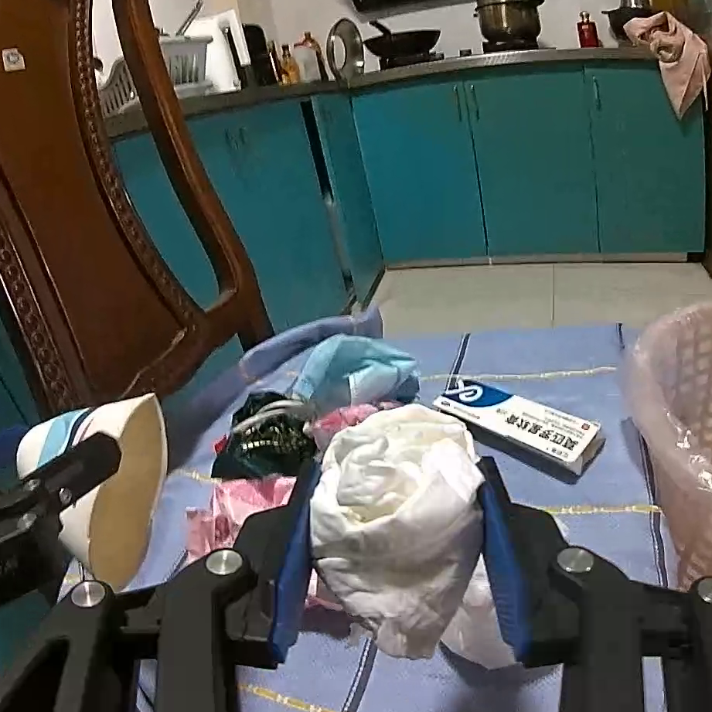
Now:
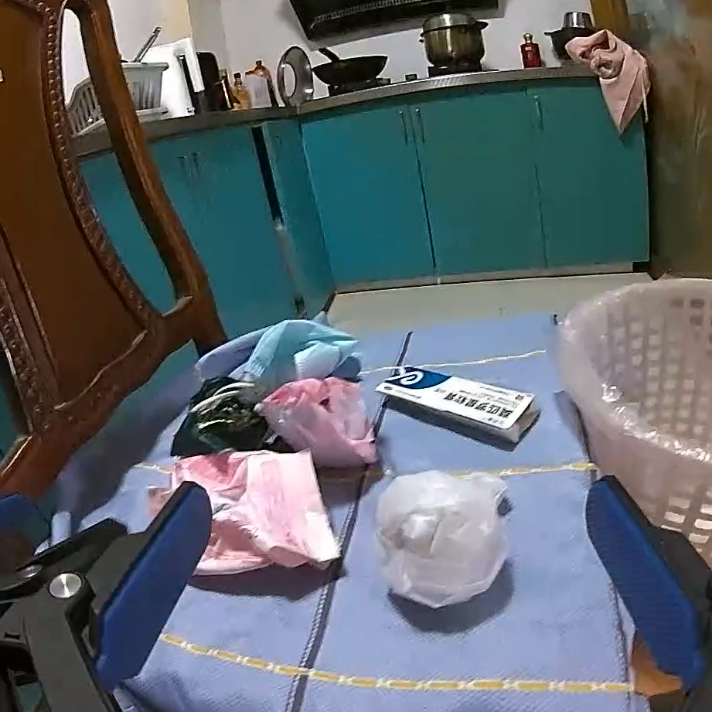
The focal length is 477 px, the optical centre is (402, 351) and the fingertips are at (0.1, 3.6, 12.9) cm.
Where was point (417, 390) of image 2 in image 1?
[476, 408]
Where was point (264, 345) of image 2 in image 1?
[315, 363]
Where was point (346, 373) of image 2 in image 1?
[404, 392]
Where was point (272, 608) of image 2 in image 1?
[316, 647]
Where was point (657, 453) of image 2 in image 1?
out of view
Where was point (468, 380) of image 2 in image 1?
[531, 402]
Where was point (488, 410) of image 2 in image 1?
[552, 440]
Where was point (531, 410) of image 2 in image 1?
[596, 440]
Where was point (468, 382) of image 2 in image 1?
[532, 403]
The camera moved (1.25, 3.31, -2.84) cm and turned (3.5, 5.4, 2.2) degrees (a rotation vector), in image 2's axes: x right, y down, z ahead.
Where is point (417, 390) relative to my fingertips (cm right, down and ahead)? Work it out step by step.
Same point in image 1: (476, 408)
Lens distortion: small
Without the rotation = (476, 408) rotated by (-3.5, -5.4, -2.2) degrees = (434, 435)
Parallax in y = 435 - 390 = 45 px
Pixels from centre = 435 - 351 = 84 px
Depth = (focal length × move down - pixels from centre × move ahead) / parallax = (477 × 3.31 - 84 × (-2.84)) / 45 = (1578.87 - (-238.56)) / 45 = 1817.43 / 45 = 40.4 cm
Right of the camera = (x - centre x) × depth / focal length = (417 - 402) × 40.4 / 477 = 1.3 cm
Down from the camera = (y - centre y) × depth / focal length = (390 - 351) × 40.4 / 477 = 3.3 cm
Offset = (right, down, depth) - fingertips = (1.3, 3.3, 40.4) - (0.1, 3.6, 12.9) = (1.2, -0.3, 27.5) cm
Between the fingers? no
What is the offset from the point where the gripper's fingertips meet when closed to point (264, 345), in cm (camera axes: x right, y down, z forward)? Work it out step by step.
Same point in image 1: (315, 363)
Lens distortion: small
Without the rotation = (315, 363) rotated by (-3.5, -5.4, -2.2) degrees = (268, 397)
Parallax in y = 397 - 345 = 52 px
Pixels from centre = 397 - 351 = 46 px
Depth = (focal length × move down - pixels from centre × move ahead) / parallax = (477 × 3.31 - 46 × (-2.84)) / 52 = (1578.87 - (-130.64)) / 52 = 1709.51 / 52 = 32.9 cm
Right of the camera ≈ -9.8 cm
Down from the camera ≈ -0.5 cm
Offset = (right, down, depth) - fingertips = (-9.8, -0.5, 32.9) - (0.1, 3.6, 12.9) = (-9.9, -4.1, 20.0) cm
Between the fingers? no
